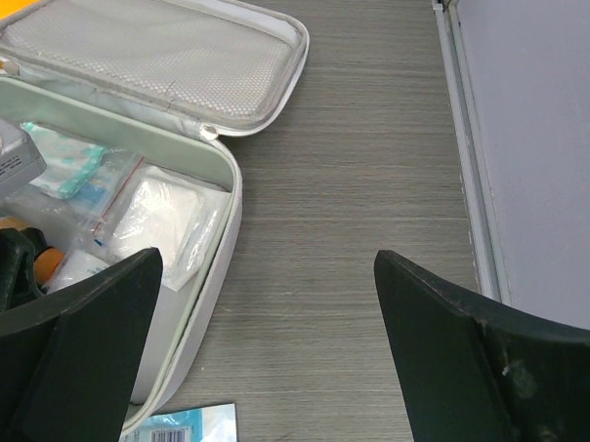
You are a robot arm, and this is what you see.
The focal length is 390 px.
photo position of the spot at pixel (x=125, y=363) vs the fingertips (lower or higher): lower
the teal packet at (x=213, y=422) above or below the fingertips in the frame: below
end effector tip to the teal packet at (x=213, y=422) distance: 8.9in
